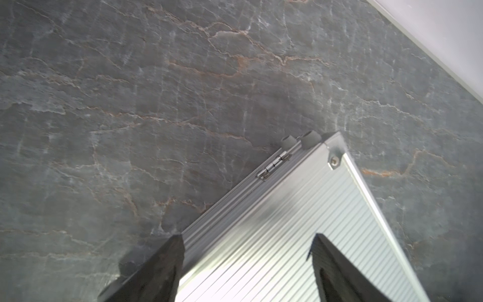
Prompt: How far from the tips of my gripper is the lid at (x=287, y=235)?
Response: 39 millimetres.

